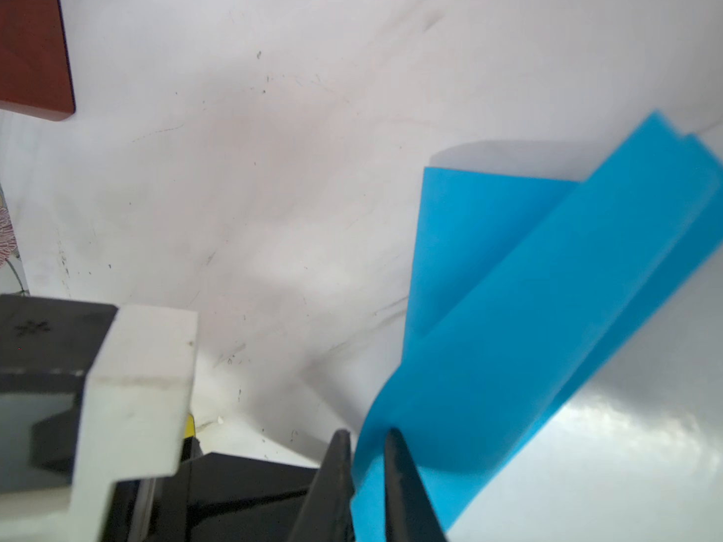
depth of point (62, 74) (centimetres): 24.2
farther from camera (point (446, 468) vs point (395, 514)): point (446, 468)
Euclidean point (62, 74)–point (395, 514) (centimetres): 34.1
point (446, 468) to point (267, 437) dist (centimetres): 14.2
